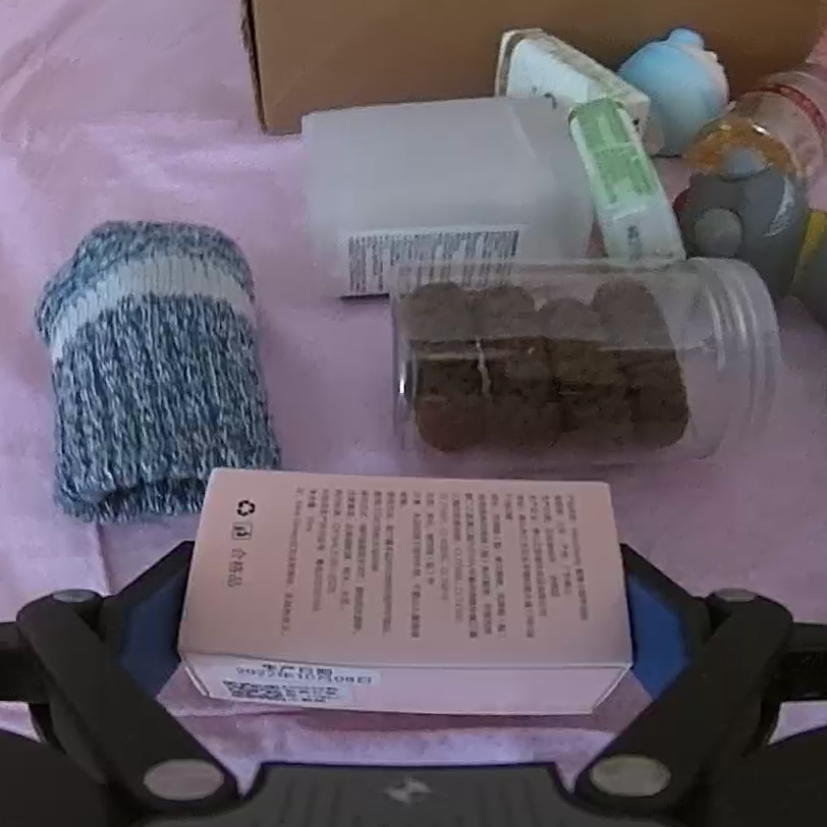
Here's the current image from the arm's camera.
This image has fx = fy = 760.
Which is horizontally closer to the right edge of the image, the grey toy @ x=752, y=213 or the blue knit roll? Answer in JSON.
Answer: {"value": "the grey toy"}
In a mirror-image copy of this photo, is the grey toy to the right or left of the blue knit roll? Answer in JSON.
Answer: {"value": "left"}
